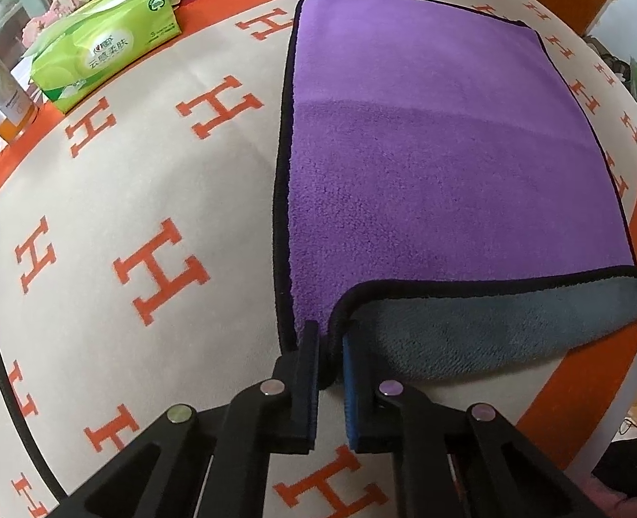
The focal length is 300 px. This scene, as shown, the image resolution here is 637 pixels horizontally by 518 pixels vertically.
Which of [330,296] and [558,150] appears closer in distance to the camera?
[330,296]

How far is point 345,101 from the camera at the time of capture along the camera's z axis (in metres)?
0.17

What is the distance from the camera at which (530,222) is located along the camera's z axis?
15.1 centimetres

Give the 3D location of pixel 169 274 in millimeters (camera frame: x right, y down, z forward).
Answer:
(-79, 8, 144)

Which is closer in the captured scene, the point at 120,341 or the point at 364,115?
the point at 120,341

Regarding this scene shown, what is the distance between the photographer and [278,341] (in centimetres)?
13.5

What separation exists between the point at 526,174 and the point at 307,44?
0.593 feet

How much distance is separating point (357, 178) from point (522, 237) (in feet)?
0.35

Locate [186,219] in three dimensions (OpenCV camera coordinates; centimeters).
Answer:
(-7.2, -2.1, 15.1)

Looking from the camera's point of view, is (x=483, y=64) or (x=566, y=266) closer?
(x=566, y=266)

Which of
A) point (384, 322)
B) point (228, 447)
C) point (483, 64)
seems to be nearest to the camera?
point (228, 447)

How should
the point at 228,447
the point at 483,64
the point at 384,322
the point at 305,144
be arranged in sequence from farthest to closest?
the point at 483,64
the point at 305,144
the point at 384,322
the point at 228,447

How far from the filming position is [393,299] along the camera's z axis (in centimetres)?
12.6

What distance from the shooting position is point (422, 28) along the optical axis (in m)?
0.19

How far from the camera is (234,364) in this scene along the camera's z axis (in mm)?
134

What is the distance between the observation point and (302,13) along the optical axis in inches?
7.57

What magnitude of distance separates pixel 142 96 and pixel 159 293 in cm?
15.3

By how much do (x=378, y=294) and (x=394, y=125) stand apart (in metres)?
0.10

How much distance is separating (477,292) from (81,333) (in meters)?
0.22

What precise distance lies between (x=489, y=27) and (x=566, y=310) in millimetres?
287

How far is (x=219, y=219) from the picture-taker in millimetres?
151

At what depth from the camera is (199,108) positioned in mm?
170

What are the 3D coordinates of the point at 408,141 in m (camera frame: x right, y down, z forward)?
(0.053, -0.069, 0.160)
